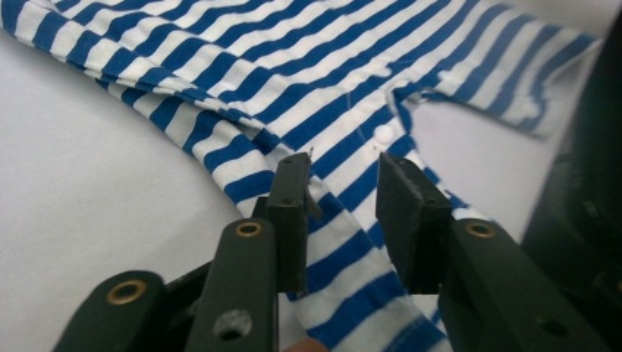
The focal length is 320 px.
Quick one: depth of the striped cloth at 352,110 in centimetres? Leave out the unit.
15.4

Depth to pixel 459,330, please. In centimetres, please. Leave out the unit.
6.6

Does pixel 154,181 or pixel 587,143 sit farther from the camera?
pixel 587,143

